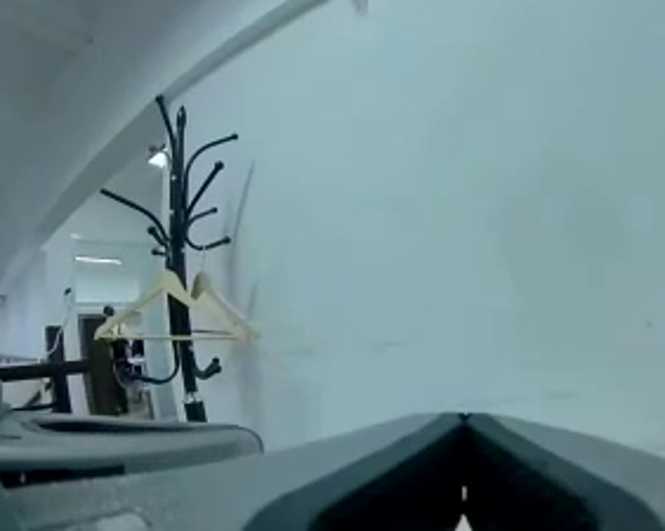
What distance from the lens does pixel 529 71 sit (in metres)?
0.649

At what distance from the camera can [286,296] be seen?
1093 mm

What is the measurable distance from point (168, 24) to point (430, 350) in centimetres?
209.8

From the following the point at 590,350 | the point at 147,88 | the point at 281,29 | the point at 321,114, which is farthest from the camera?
the point at 147,88

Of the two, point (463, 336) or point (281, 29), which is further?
point (281, 29)

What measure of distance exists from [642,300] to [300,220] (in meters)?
0.898

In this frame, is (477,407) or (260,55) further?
(260,55)

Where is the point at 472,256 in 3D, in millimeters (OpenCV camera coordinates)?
(300, -18, 732)

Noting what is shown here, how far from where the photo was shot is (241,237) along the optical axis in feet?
4.073

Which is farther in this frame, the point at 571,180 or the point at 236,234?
the point at 236,234

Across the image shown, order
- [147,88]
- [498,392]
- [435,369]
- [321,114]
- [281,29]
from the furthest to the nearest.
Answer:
[147,88]
[281,29]
[321,114]
[435,369]
[498,392]

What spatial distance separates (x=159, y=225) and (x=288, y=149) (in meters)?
0.433

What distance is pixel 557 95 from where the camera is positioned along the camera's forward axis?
608 millimetres

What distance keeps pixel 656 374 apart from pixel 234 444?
28.89 inches

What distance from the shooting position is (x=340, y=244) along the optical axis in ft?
3.168

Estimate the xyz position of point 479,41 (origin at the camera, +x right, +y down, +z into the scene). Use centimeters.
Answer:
(33.2, -56.3, 72.8)

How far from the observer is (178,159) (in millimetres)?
1043

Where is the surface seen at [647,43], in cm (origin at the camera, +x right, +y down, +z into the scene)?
(64.2, -49.0, 47.2)

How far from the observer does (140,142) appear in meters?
2.023

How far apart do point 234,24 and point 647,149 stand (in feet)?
4.972

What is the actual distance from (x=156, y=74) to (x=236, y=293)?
128.4cm

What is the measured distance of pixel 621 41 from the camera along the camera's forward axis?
1.670ft

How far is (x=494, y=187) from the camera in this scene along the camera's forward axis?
702 millimetres
